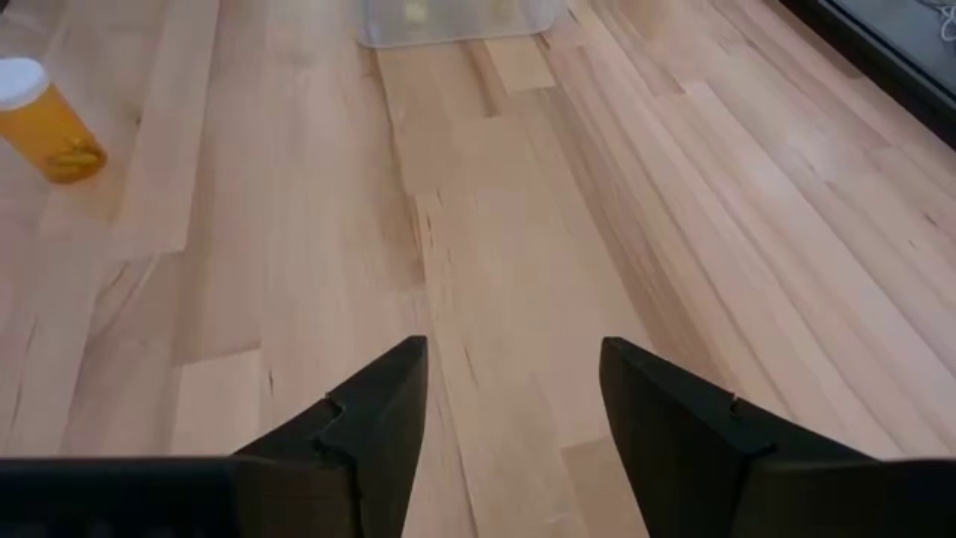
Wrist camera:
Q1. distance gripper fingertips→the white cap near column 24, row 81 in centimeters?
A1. 35.7cm

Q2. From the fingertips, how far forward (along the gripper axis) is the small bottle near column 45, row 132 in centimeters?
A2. 21.9cm

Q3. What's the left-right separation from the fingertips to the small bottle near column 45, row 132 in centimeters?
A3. 28.3cm left

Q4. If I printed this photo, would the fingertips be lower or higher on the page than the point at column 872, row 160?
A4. Lower

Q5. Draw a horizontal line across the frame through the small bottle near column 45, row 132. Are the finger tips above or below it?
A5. Below

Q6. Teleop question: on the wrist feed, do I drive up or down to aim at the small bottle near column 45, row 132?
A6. Up

